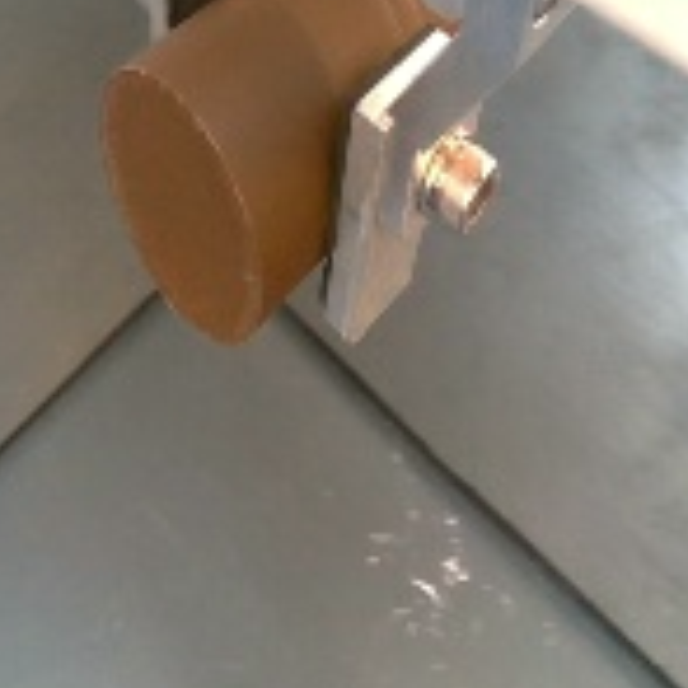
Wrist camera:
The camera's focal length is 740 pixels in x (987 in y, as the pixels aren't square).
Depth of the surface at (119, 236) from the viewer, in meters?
0.358 meters.

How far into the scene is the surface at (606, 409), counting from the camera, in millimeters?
327 millimeters.

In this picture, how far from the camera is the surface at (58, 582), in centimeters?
30.4 centimeters.

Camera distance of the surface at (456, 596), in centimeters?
33.1 centimeters.

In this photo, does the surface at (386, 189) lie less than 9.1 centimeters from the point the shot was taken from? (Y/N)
N.

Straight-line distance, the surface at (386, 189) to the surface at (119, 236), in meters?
0.272 meters.

